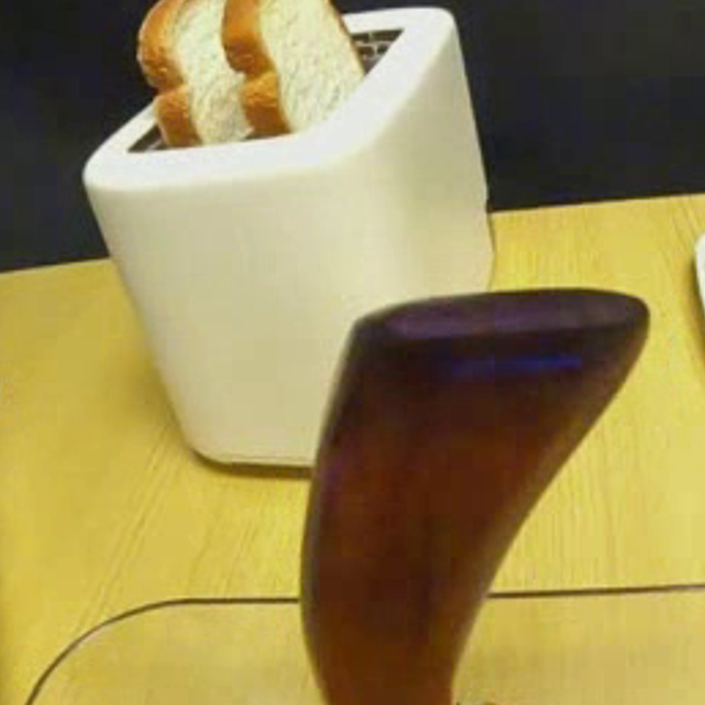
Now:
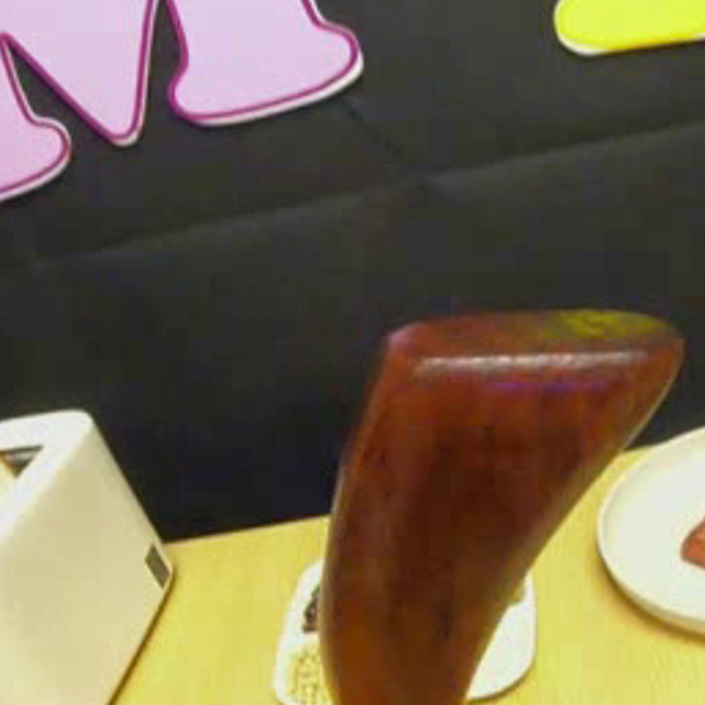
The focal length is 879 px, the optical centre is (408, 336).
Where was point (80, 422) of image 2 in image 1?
[438, 19]
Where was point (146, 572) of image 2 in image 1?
[484, 226]
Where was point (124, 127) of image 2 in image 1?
out of view
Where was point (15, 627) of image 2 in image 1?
[397, 245]
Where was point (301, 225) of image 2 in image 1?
out of view
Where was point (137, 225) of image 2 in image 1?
out of view
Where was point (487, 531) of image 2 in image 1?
on the gripper
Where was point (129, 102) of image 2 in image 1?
out of view
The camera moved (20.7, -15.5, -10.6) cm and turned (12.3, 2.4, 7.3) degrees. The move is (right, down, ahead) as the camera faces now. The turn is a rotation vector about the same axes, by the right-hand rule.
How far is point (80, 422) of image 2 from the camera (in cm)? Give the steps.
Match in image 1: (438, 19)
Lens distortion: too large to triangulate
Depth by eye: about 57.4 cm
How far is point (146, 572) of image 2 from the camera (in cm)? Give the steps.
Match in image 1: (484, 226)
Lens distortion: too large to triangulate
Depth by eye: about 59.3 cm
